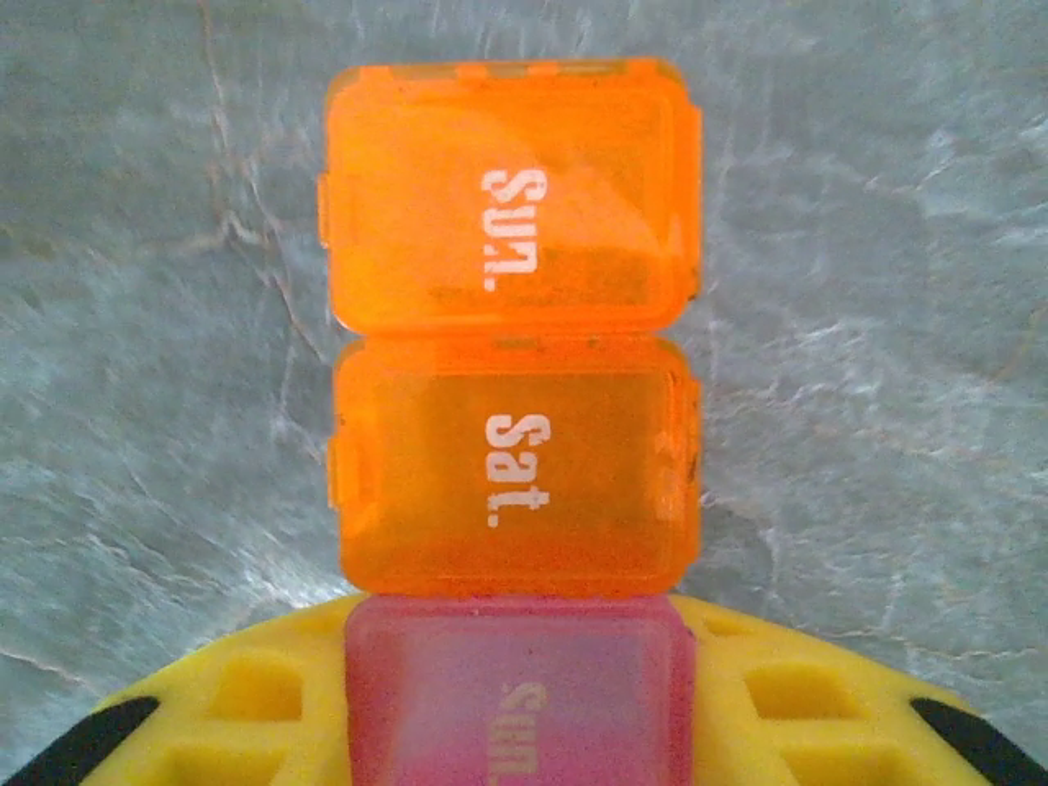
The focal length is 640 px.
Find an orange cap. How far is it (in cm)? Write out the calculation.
Location: (500, 195)
Opposite edges: (508, 62), (510, 325)
Size in the image = √((510 - 508)² + (325 - 62)²) = 263 px
Real size ≈ 2.8 cm
Distance from the camera = focal length · real size / size in the image = 640 · 2.8 / 263 = 6.8 cm
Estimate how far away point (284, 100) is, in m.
0.163
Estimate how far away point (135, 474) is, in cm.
16.6
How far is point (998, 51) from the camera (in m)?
0.133
